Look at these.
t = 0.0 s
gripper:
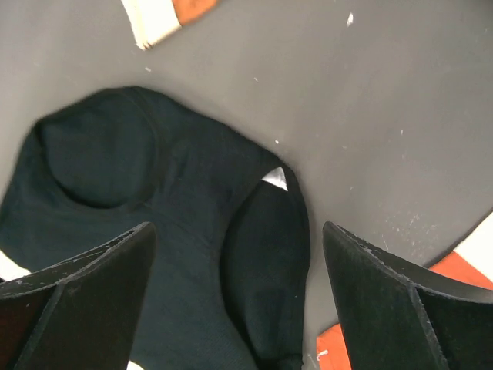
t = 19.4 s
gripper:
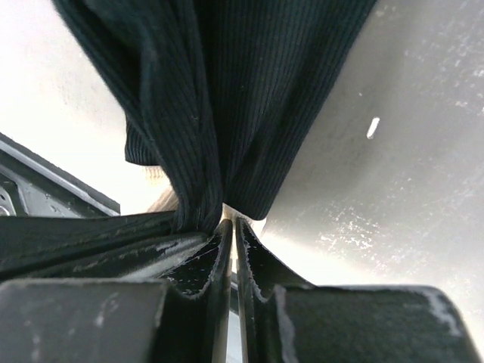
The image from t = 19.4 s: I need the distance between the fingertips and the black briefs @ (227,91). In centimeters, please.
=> 6.7 centimetres
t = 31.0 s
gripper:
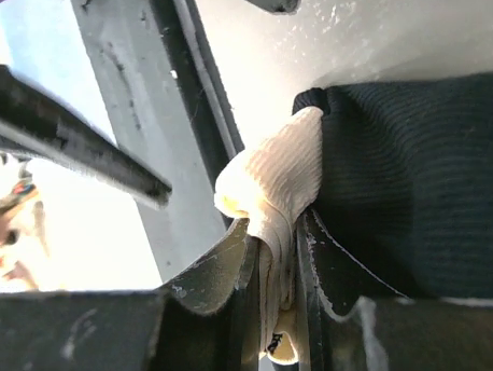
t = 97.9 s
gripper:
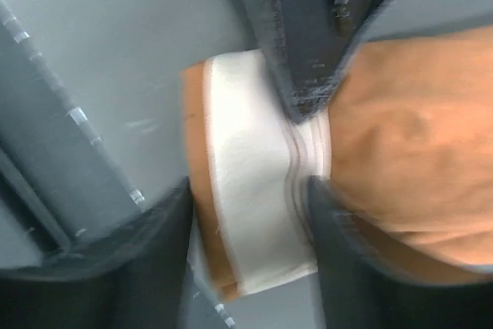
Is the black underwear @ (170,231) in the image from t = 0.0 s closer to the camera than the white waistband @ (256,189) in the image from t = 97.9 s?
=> no
